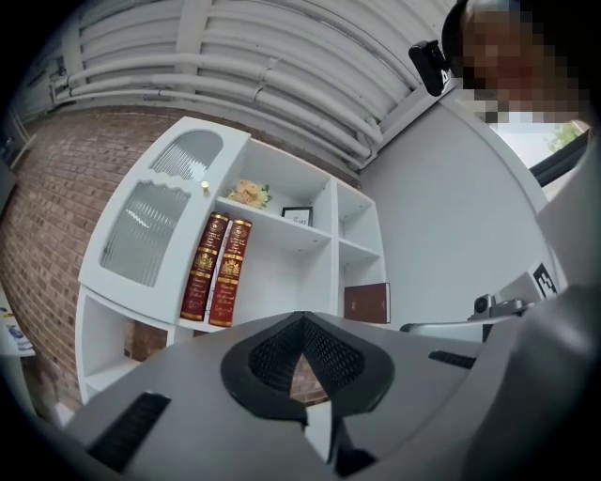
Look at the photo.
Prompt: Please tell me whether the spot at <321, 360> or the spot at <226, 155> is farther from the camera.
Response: The spot at <226, 155>.

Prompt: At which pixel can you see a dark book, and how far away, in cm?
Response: <368, 302>, 54.3 centimeters

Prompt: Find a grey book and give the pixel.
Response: No grey book in view.

